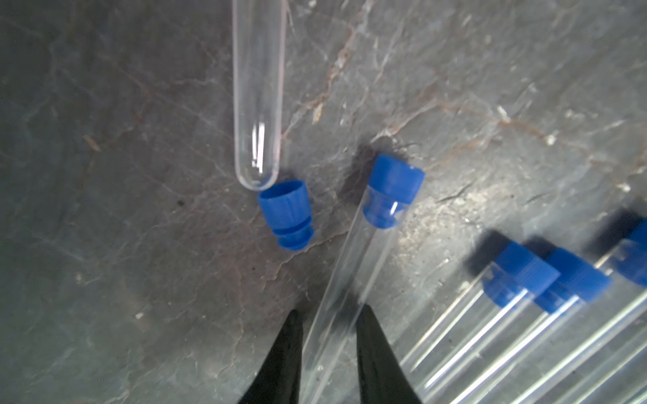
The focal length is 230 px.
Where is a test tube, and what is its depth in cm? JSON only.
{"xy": [259, 15], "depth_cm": 6.8}
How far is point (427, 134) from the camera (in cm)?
7.6
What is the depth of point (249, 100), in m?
0.074
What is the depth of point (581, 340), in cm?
9.7
